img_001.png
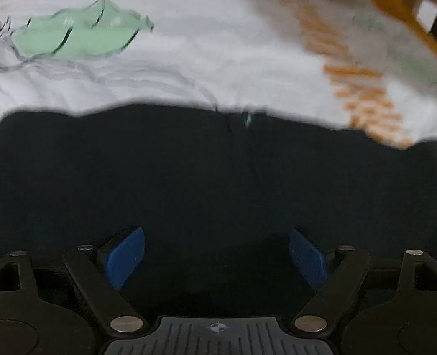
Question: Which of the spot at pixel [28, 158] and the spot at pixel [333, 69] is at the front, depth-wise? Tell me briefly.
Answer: The spot at pixel [28, 158], I think.

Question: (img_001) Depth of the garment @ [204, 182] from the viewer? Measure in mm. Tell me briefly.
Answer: Maybe 202 millimetres.

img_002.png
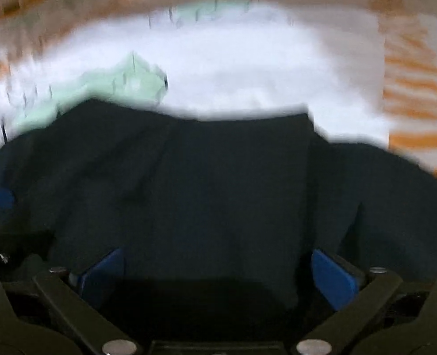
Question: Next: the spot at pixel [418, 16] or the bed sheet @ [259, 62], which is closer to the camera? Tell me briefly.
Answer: The bed sheet @ [259, 62] is nearer.

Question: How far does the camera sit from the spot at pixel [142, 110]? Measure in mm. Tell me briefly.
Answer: Roughly 251 millimetres from the viewpoint.

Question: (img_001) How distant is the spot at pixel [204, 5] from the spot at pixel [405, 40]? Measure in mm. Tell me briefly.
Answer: 512 millimetres

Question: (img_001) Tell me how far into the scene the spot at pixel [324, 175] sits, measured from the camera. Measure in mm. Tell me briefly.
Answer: It's roughly 221 millimetres from the lens.

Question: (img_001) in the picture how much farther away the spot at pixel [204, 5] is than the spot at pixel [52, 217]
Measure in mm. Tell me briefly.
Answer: About 347 millimetres.

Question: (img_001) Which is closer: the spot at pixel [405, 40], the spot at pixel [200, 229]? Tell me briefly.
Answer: The nearer one is the spot at pixel [200, 229].

